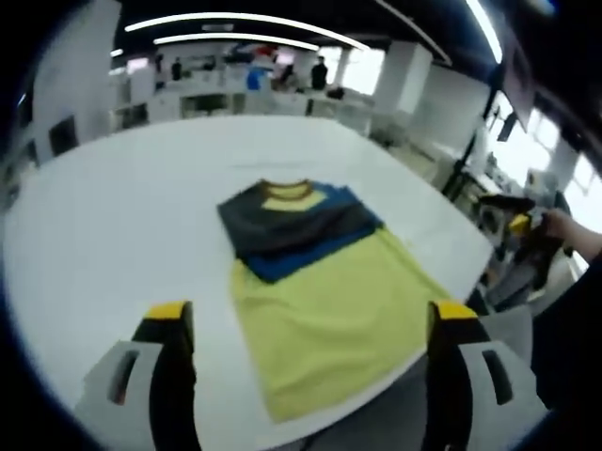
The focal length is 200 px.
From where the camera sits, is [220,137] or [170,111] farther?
[170,111]

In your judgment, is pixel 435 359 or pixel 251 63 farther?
pixel 251 63

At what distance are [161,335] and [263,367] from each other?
0.175 meters

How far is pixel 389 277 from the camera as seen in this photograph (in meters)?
0.332

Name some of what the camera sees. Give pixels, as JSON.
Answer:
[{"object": "white table", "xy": [103, 208]}]

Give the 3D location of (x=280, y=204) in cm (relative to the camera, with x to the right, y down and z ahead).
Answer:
(-5.9, -3.3, 42.2)

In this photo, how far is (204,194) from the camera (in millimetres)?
397

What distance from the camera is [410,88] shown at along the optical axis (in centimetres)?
312.7

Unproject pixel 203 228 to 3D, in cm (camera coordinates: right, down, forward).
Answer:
(-19.1, 1.6, 32.8)

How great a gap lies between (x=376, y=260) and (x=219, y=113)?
3.261 meters

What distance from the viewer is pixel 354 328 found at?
0.250 meters

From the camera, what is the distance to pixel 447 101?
317.7cm

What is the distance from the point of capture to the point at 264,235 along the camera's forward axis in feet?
1.088

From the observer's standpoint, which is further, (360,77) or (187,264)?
(360,77)

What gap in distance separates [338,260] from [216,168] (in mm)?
391

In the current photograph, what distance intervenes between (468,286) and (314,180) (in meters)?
0.492

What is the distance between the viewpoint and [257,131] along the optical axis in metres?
0.760

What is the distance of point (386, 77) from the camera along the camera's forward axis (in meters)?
3.330
